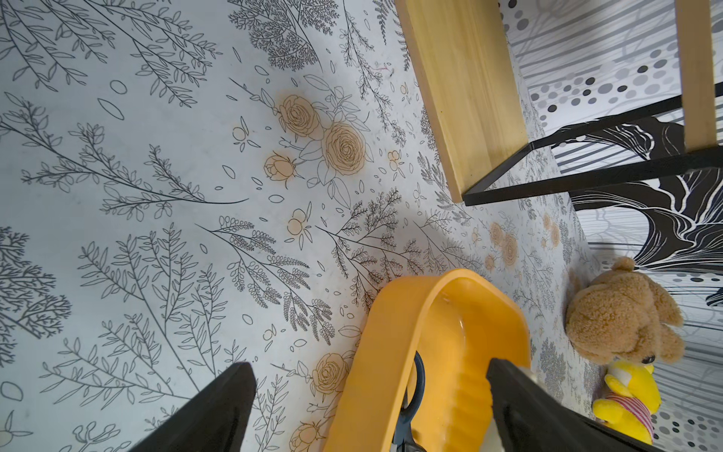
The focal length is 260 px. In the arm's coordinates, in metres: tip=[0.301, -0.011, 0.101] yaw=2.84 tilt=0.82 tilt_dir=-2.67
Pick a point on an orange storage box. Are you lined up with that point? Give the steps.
Orange storage box: pixel (448, 316)
Going straight down, the gripper lands at: (281, 317)
Offset right in the image ~ 0.172 m
Offset up in the image ~ -0.023 m
Image right, in the arm's axes = (cos(yaw), sin(yaw)) = (cos(2.84), sin(2.84)) = (-0.955, 0.297)
Image up, in the arm's axes = (-sin(yaw), cos(yaw)) = (-0.297, -0.955)
Move = offset right * image right + offset up * image up = 0.172 * (-0.955, 0.297) + (-0.023) * (-0.297, -0.955) = (-0.157, 0.073) m
Target = tip + move = (0.301, -0.011) + (-0.157, 0.073) = (0.144, 0.062) m
Length of the move = sqrt((-0.157)**2 + 0.073**2) = 0.173 m
Lined up (within 0.02 m)? 0.173 >= 0.02, so no
